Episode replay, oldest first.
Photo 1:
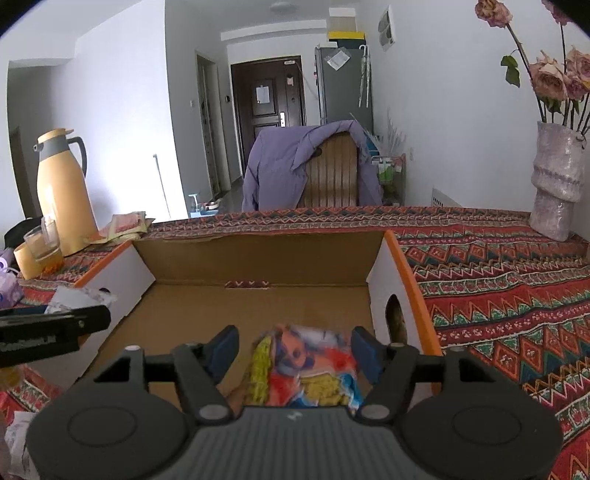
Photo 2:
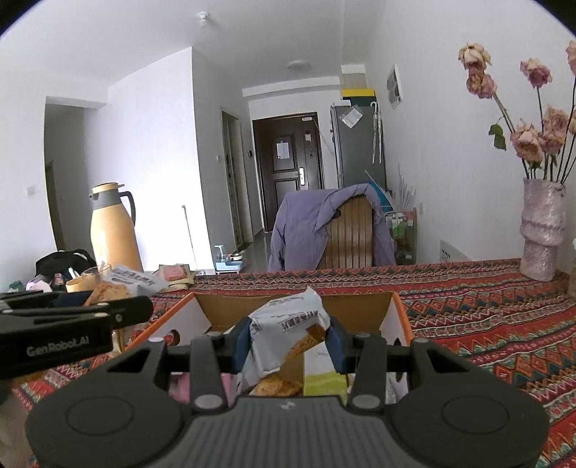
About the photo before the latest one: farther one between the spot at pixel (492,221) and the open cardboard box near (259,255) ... the spot at pixel (492,221)
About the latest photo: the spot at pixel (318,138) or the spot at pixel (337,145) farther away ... the spot at pixel (318,138)
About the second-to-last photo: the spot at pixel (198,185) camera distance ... 295.4 cm
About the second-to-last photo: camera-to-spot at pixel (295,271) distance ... 31.6 cm
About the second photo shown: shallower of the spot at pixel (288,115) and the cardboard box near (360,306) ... the cardboard box near (360,306)
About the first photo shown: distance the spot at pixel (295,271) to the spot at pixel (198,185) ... 302.7 cm
